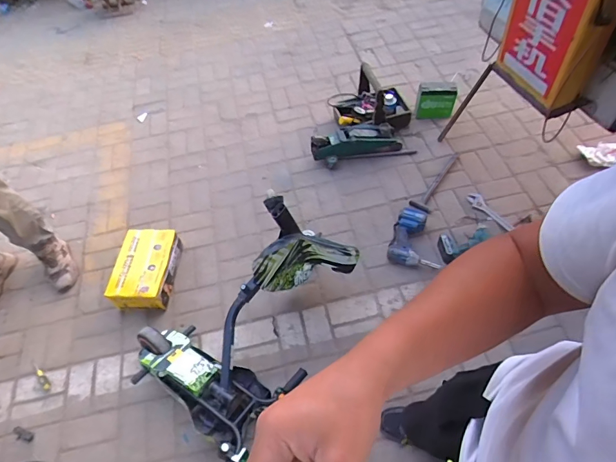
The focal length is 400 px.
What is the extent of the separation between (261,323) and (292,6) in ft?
6.730

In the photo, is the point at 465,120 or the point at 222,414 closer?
the point at 222,414

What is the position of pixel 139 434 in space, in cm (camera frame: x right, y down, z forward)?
(-55.5, 67.1, 130.1)

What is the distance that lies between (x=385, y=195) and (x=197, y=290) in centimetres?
88.2

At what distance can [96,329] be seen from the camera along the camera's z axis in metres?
1.513

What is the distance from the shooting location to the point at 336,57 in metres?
2.188

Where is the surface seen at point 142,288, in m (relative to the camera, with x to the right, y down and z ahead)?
(-0.616, 0.215, 1.469)

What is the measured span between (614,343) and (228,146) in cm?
187.6

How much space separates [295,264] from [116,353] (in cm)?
74.2

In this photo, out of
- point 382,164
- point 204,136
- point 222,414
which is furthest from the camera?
point 204,136

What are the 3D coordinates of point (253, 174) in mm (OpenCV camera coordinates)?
(-263, -271, 1901)

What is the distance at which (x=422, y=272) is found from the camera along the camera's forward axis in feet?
5.034

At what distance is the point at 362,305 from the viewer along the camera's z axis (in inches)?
58.59

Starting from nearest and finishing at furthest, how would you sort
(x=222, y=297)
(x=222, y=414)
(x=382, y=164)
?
(x=222, y=414)
(x=222, y=297)
(x=382, y=164)

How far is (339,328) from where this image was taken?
144.9 centimetres

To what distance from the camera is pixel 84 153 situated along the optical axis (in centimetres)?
201.6

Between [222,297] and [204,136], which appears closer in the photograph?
[222,297]

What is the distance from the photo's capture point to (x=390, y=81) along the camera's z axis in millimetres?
2109

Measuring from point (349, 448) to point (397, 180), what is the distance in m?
1.611

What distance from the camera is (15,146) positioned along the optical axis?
82.68 inches

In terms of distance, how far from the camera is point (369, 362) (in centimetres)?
28.5

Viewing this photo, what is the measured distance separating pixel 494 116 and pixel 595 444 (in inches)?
77.19
